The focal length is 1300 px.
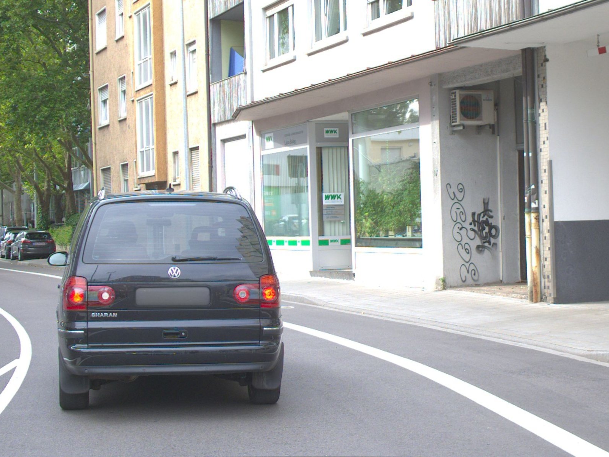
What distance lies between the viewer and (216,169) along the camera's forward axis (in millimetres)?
35903

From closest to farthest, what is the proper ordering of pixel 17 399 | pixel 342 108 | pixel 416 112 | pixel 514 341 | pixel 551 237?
1. pixel 17 399
2. pixel 514 341
3. pixel 551 237
4. pixel 416 112
5. pixel 342 108

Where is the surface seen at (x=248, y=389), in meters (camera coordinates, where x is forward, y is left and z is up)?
(10.24, 0.44, -1.25)

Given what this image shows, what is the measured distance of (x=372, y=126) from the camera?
25.9 meters

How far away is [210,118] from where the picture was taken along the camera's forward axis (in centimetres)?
3633

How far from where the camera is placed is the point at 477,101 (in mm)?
22222

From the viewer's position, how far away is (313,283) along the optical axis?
2789 centimetres

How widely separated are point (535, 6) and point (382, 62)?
20.3 ft

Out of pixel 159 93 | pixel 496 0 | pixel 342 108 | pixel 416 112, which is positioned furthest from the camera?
pixel 159 93

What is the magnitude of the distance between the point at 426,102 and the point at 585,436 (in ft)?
48.1

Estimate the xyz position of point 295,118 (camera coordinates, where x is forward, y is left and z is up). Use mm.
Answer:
(29745, 196, 2499)

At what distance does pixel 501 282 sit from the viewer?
74.5 ft

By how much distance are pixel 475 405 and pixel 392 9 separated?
50.3 ft

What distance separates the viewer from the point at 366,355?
1453cm

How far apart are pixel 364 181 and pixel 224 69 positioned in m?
10.2

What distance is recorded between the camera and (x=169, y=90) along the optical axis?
130 ft

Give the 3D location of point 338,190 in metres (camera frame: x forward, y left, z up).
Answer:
(28.64, -0.74, 0.82)

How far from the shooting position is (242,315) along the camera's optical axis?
938 cm

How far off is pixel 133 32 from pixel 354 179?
17420mm

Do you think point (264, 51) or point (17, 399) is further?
point (264, 51)

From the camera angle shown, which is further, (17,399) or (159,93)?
(159,93)

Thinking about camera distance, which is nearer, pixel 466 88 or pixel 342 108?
pixel 466 88

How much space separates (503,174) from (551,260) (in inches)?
144
